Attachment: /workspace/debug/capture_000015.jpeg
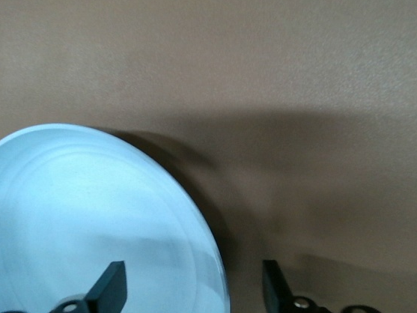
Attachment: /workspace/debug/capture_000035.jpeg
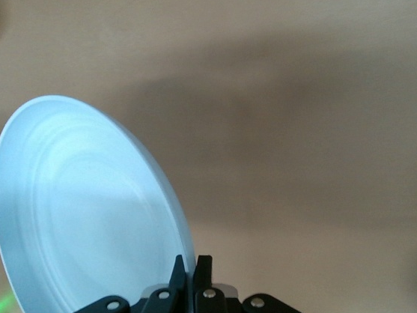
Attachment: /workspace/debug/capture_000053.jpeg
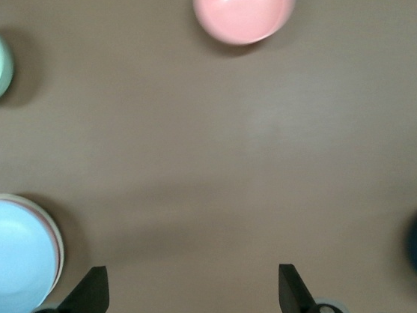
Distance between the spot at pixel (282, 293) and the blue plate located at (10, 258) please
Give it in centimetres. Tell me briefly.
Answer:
Approximately 50.1 cm.
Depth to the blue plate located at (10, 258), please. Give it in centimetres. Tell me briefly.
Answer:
47.1 cm from the camera.
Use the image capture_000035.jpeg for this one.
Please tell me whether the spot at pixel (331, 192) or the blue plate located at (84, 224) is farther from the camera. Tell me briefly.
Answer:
The more distant is the spot at pixel (331, 192).
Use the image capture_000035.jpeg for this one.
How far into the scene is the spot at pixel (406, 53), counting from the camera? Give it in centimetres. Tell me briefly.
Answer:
The camera is 27.3 cm from the spot at pixel (406, 53).
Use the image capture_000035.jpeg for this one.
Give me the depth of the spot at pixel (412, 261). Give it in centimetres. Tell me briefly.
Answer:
Close to 34.7 cm.
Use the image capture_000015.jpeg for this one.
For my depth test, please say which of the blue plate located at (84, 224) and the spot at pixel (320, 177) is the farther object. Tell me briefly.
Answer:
It would be the blue plate located at (84, 224).
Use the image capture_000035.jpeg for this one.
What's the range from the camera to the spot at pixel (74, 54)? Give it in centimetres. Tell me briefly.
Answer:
Around 40.4 cm.
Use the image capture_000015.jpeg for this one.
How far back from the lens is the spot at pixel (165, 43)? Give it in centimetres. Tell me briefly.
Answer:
About 16.9 cm from the camera.
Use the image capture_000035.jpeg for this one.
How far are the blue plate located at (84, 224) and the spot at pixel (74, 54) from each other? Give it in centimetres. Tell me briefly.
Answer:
Around 28.6 cm, point to point.
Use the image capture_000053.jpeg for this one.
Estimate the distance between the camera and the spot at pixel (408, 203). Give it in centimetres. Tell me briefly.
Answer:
The camera is 46.8 cm from the spot at pixel (408, 203).
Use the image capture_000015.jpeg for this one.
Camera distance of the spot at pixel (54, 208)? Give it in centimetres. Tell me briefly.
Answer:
Depth: 20.6 cm.
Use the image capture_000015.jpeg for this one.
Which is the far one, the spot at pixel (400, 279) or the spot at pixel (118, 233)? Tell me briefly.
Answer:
the spot at pixel (118, 233)
